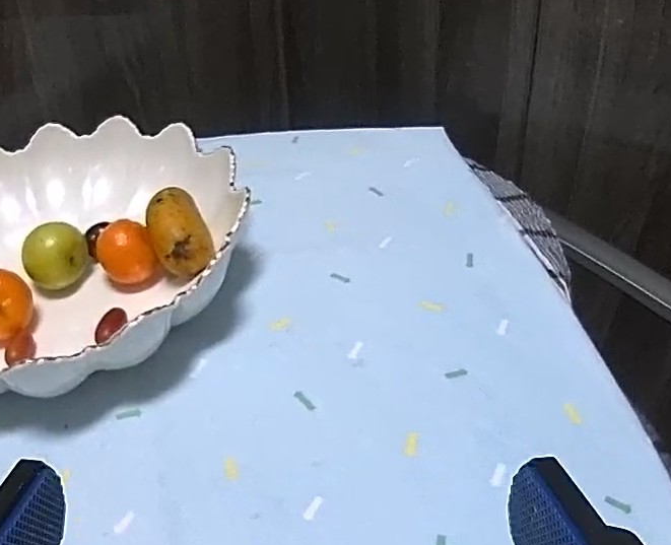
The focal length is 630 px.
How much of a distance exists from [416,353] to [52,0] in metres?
0.53

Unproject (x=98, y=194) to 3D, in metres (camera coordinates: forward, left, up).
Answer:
(0.488, 0.194, 0.065)

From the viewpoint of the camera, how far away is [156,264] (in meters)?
0.41

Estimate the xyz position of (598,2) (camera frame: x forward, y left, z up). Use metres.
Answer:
(0.441, -0.215, 0.217)

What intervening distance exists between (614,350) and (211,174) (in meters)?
0.42

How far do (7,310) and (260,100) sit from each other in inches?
21.54

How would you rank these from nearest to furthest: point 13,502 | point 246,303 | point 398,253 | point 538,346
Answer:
point 13,502, point 538,346, point 246,303, point 398,253

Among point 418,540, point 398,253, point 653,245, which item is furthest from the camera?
point 653,245

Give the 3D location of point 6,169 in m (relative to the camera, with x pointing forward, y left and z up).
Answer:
(0.470, 0.274, 0.088)

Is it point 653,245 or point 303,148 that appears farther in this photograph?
point 303,148

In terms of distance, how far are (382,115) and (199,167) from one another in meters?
0.32

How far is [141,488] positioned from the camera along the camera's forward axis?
0.30m

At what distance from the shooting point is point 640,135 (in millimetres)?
467

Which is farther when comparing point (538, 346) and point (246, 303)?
point (246, 303)

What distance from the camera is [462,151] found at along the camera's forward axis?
64.1cm

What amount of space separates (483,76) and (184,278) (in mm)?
348

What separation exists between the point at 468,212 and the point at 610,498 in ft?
0.86

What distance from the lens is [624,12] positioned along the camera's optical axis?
42.6 cm

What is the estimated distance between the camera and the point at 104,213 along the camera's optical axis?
484 mm

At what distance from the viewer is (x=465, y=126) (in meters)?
0.62

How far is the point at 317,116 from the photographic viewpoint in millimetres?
818

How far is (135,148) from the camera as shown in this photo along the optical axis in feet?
1.60

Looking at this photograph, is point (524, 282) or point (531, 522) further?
point (524, 282)
